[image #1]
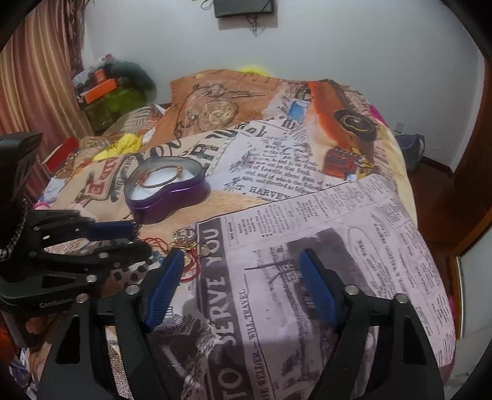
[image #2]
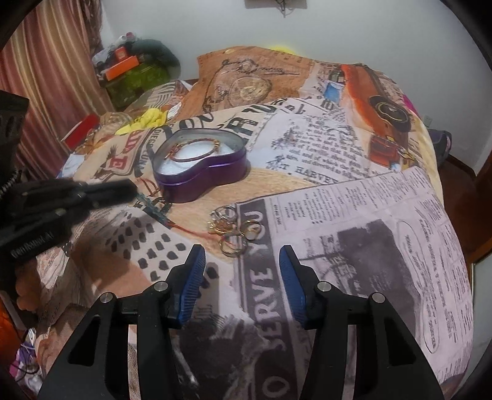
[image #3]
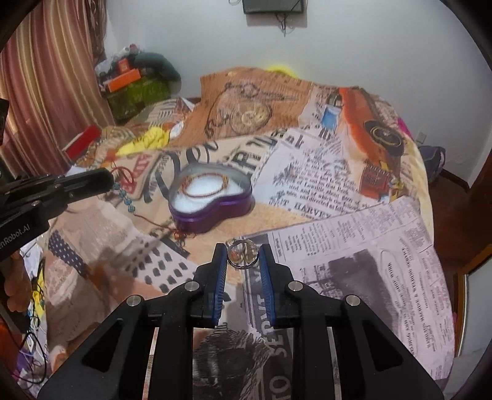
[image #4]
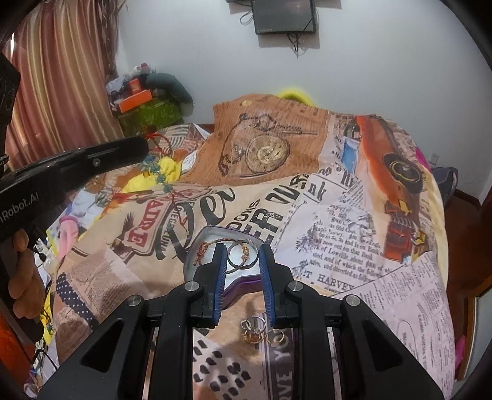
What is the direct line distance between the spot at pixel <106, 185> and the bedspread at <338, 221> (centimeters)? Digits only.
90.3

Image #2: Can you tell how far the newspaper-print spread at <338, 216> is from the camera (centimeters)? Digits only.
15.6

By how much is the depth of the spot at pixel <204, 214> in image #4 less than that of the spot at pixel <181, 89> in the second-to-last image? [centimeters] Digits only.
117.1

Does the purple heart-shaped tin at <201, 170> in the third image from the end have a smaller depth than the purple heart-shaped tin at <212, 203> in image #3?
Yes.

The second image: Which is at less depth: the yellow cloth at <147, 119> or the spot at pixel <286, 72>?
spot at pixel <286, 72>

